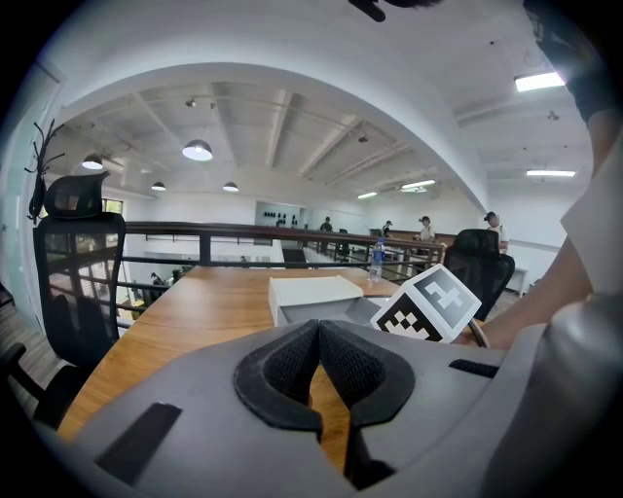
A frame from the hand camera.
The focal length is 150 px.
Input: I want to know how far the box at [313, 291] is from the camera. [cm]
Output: 39.6cm
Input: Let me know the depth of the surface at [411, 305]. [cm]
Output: 11.6cm
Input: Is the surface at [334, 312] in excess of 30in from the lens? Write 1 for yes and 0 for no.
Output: 0
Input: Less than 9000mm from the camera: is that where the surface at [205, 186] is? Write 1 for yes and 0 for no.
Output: 1
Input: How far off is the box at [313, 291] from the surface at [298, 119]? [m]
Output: 4.187m
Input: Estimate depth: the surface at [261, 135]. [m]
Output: 3.549m
